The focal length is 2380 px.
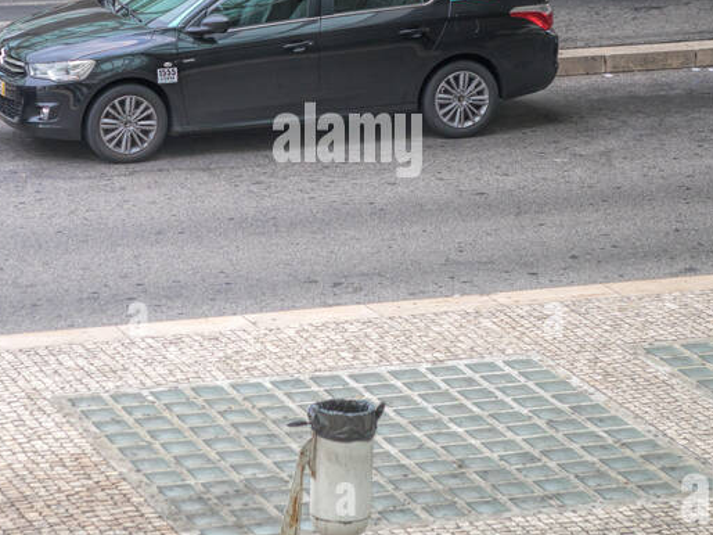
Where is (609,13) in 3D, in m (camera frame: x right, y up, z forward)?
(2.37, 2.38, 22.25)

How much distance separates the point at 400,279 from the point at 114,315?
191 cm

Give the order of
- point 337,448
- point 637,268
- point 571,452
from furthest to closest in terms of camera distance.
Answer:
point 637,268 > point 571,452 > point 337,448

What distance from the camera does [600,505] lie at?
11570 millimetres

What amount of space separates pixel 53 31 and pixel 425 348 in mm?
5440

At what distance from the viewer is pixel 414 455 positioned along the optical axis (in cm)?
1219

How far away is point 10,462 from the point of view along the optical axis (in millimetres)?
11945

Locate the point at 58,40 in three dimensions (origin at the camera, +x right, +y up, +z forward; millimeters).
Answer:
(-2203, 1675, 17579)

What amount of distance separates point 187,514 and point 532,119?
8.32 meters

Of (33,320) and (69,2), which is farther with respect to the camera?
(69,2)

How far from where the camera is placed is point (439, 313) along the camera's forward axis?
46.7 ft

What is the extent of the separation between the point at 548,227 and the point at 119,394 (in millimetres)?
4350

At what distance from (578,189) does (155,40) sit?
10.7 ft

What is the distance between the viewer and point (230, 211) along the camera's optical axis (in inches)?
651

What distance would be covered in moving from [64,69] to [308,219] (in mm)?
2297

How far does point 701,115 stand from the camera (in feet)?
63.0

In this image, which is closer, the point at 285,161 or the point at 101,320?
the point at 101,320

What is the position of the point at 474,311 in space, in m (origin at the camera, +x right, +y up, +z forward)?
(0.70, -0.26, 14.28)

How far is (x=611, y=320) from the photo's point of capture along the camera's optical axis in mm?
14144

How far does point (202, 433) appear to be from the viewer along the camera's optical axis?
12.4 meters

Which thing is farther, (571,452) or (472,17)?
(472,17)

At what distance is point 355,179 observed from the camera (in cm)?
1735

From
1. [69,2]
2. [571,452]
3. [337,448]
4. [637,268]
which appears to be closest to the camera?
[337,448]
